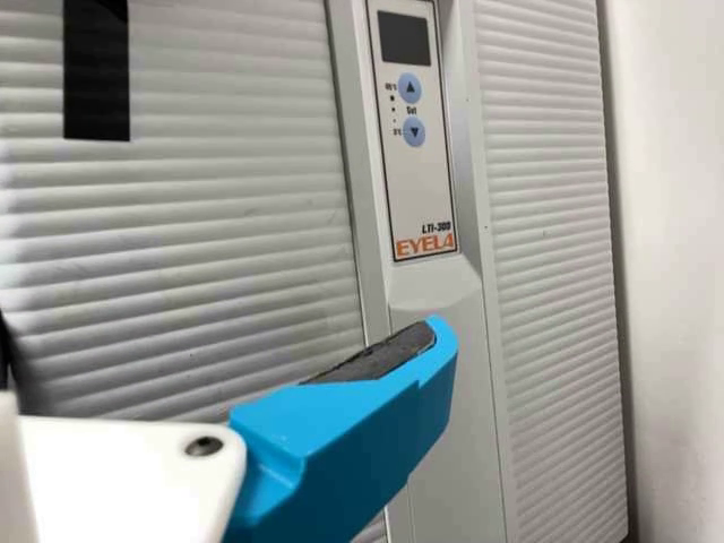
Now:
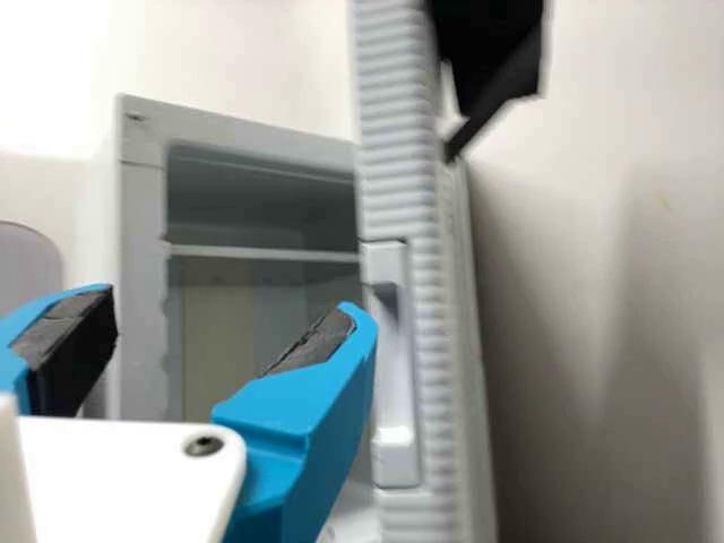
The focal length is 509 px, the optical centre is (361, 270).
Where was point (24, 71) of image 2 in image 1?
out of view
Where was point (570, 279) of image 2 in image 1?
out of view
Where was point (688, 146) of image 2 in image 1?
out of view
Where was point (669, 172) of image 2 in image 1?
out of view
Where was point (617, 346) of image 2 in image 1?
out of view
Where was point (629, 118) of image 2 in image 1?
out of view
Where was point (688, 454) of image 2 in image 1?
out of view
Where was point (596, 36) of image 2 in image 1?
out of view
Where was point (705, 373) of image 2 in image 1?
out of view
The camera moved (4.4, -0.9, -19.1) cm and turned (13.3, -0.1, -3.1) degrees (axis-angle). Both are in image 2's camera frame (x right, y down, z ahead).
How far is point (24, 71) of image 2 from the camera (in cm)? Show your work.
Same point in image 1: out of view, so can't triangulate
Depth by eye ≈ 48.1 cm
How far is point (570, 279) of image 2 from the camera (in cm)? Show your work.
Same point in image 1: out of view, so can't triangulate
Depth by eye ≈ 34.5 cm
